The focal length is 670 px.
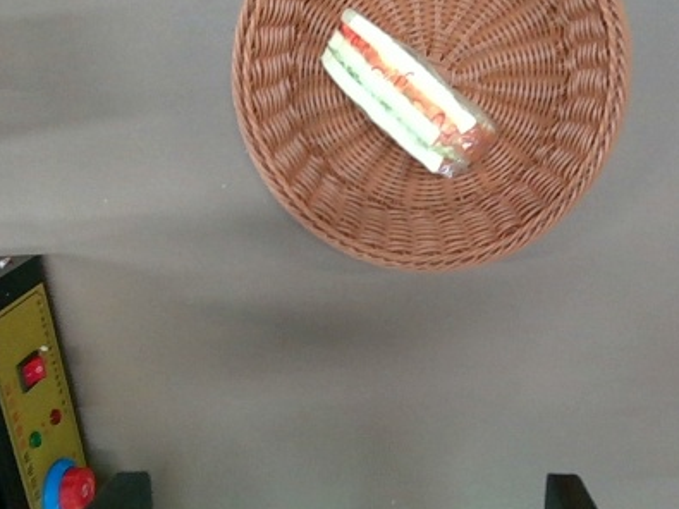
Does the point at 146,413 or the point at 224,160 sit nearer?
the point at 224,160

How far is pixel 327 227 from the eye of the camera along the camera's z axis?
53.5 cm

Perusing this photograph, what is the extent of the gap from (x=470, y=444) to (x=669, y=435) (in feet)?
0.653

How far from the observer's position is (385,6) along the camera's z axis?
0.519 metres

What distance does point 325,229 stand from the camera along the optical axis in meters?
0.535

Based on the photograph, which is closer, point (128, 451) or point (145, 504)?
point (145, 504)

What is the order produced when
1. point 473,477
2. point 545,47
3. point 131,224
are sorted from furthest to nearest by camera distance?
1. point 473,477
2. point 131,224
3. point 545,47

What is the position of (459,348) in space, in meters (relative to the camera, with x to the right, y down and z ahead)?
(0.113, 0.088, 0.617)

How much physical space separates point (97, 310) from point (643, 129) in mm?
510

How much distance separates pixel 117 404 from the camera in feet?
2.164

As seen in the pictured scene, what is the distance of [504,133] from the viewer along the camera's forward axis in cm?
54.1

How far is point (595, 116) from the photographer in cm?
49.8

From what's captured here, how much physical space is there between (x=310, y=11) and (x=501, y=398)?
0.387m

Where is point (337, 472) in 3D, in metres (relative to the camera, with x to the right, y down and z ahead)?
(-0.001, 0.218, 0.667)

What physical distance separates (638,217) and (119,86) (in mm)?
455

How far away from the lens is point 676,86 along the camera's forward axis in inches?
20.90

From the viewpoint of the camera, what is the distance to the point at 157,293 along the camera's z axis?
62.2 cm

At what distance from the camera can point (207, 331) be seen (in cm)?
63.0

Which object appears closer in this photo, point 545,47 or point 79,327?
point 545,47

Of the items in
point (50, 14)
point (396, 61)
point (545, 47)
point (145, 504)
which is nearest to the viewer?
point (145, 504)

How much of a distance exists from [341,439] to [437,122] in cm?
35.2

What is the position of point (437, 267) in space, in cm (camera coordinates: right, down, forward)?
(8.0, 1.1, 53.7)

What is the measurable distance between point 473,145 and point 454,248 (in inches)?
4.84
